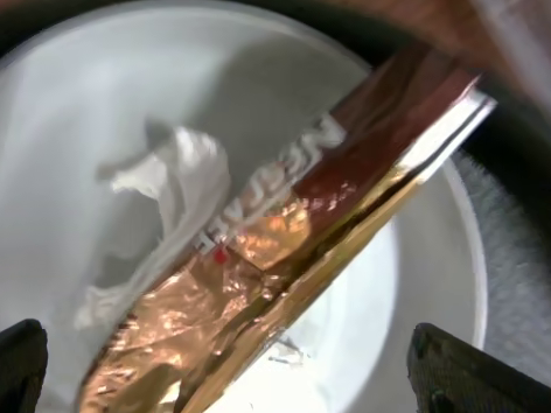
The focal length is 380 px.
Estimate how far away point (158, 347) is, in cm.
10.5
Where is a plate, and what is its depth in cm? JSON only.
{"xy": [211, 67], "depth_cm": 12.6}
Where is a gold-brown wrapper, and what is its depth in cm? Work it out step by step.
Pixel: (203, 323)
Opposite edges: (251, 221), (322, 291)
Apparent span = √((322 − 251)² + (291 − 221)²) = 100 px
True span ≈ 2.6 cm
Depth = focal length × true span / apparent span = 380 × 2.6 / 100 = 9.9 cm
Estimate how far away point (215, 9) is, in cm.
10.8
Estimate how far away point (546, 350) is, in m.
0.132
